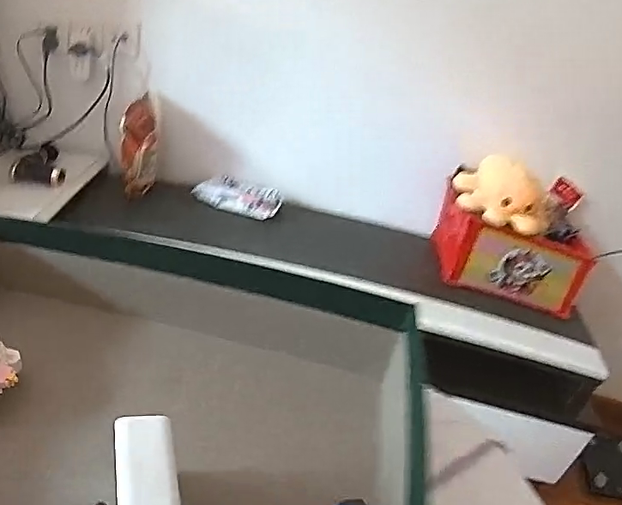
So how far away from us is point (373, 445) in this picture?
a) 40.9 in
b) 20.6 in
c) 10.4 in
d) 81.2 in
c
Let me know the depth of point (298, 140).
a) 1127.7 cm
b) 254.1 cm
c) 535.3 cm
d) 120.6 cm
d
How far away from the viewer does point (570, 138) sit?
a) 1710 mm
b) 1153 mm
b
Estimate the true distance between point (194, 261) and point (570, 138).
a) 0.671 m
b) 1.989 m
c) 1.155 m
c
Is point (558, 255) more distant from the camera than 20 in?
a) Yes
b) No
a
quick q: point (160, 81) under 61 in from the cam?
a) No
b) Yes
b
